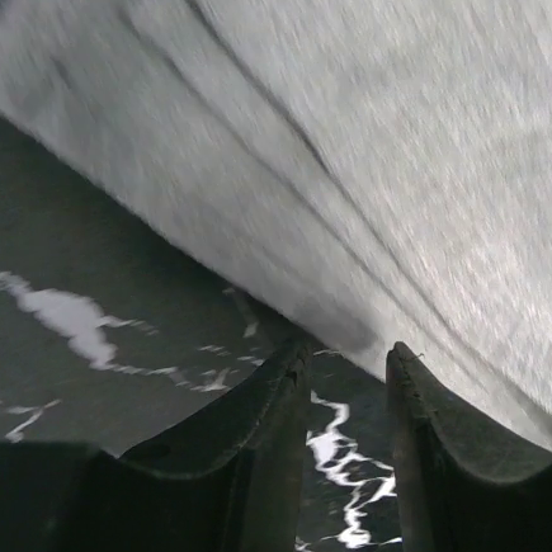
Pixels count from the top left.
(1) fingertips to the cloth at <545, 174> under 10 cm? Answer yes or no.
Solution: yes
